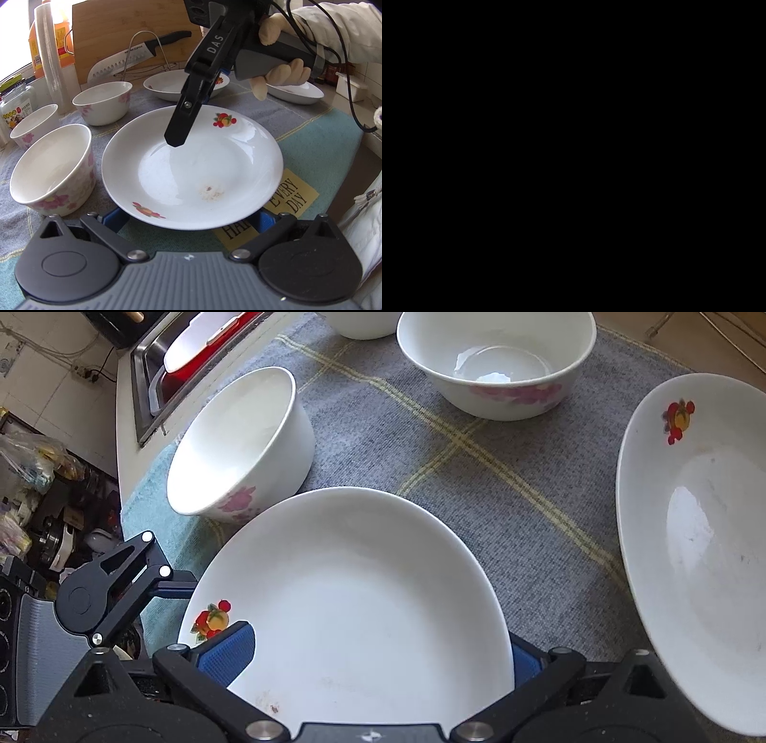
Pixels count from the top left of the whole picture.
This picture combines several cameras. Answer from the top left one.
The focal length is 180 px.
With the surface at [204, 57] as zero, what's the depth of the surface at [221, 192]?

5.4 centimetres

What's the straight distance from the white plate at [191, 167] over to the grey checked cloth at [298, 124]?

21.6 centimetres

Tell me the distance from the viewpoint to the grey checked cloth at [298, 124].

26.4 centimetres

